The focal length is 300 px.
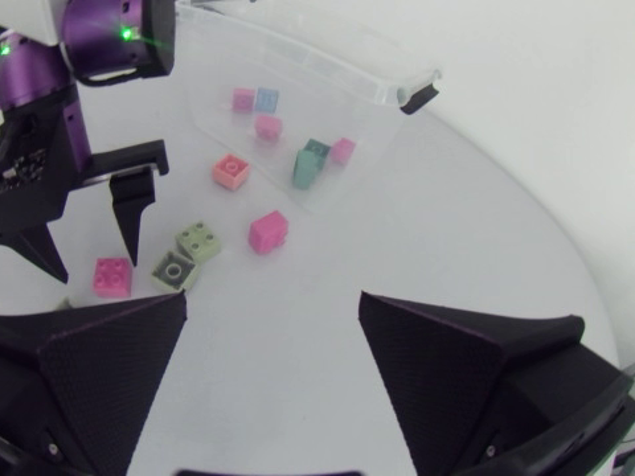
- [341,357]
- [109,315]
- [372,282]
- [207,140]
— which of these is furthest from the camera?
[207,140]

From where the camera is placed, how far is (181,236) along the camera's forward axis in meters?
0.252

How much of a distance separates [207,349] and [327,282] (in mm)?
130

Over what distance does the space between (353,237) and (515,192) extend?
0.424 meters

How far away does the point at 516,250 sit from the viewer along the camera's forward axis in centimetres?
41.1

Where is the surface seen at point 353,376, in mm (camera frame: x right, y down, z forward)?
(35, 122, 245)

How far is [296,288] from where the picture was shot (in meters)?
0.280

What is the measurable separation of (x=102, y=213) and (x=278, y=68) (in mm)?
235

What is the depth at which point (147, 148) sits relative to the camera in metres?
0.174

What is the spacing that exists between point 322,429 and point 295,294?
12.6cm

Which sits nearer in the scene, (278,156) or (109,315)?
(109,315)

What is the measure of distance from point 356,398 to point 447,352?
211mm

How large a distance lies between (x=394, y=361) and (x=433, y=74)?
0.286 metres

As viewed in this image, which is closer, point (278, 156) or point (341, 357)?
point (341, 357)

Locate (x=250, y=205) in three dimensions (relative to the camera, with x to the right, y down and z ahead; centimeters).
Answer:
(-7.2, -3.5, 32.1)

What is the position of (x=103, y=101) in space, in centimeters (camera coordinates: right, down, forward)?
(-34.7, -22.7, 36.7)

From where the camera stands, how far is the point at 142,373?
67mm

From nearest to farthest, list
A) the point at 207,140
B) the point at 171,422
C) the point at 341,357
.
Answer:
the point at 171,422 → the point at 341,357 → the point at 207,140

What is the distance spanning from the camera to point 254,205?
323mm

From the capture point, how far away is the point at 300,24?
1.128 ft

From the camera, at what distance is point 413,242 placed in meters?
0.355

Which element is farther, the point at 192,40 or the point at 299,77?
the point at 192,40

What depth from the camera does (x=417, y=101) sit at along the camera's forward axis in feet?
0.746
